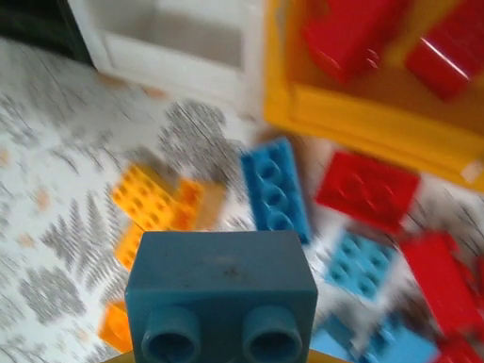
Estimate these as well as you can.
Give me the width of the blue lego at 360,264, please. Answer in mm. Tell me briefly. Just about 30 mm.
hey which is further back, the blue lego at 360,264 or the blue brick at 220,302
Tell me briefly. The more distant is the blue lego.
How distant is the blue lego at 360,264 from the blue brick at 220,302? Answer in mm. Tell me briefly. Roughly 160 mm.
